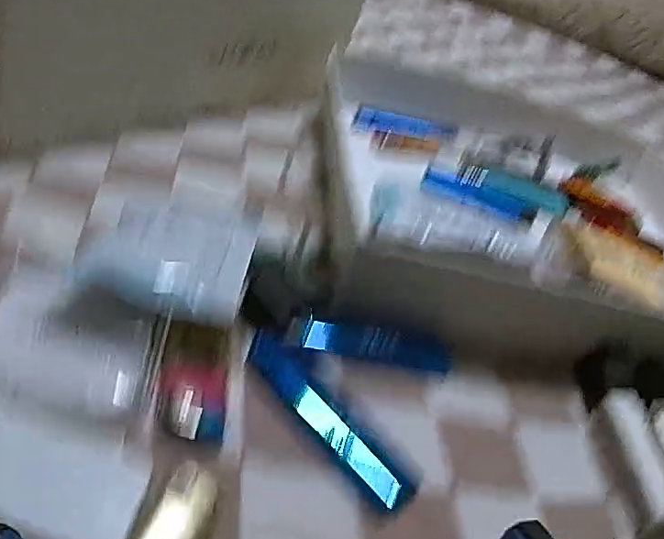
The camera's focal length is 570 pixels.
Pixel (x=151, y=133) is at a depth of 0.350 m.
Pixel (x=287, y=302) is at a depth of 0.220 m.
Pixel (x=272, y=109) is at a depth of 0.428 m.
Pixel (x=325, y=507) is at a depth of 0.173 m.
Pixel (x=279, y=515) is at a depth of 0.166 m.
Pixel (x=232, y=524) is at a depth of 0.158 m.
